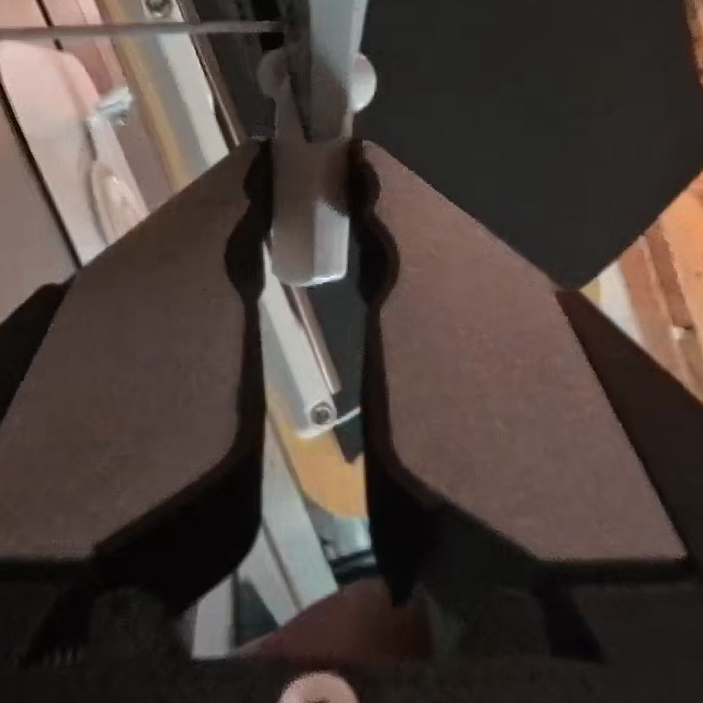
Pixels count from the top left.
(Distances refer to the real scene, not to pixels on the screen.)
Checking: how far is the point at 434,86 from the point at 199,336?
32.7 centimetres
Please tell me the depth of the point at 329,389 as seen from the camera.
35.7 centimetres
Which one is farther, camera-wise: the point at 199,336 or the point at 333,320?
the point at 333,320
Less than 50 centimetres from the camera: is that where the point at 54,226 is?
yes
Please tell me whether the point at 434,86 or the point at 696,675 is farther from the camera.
the point at 434,86
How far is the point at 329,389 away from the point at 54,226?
15.4 centimetres
